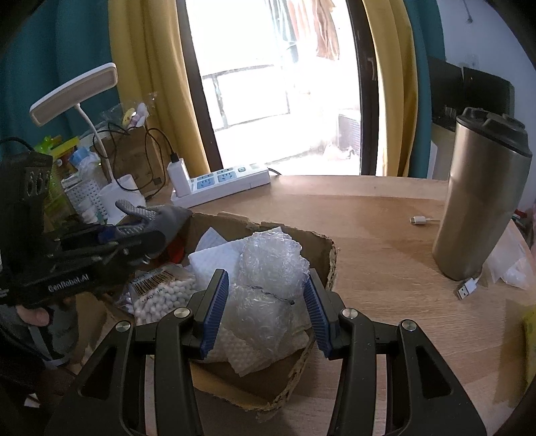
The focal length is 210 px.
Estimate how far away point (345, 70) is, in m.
1.076
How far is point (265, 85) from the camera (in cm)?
137.7
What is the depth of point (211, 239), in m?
0.198
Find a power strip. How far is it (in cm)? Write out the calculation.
Location: (220, 183)
Endpoints: (170, 199), (267, 169)
Size in pixels = sqrt((267 - 170)^2 + (199 - 169)^2) = 102 px
Actual size: about 18.8 cm
Distance = focal length * actual size / size in pixels = 210 * 18.8 / 102 = 38.7 cm
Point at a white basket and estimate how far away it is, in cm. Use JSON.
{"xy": [88, 188], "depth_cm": 33.6}
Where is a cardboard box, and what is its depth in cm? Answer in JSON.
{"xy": [129, 159], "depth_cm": 40.1}
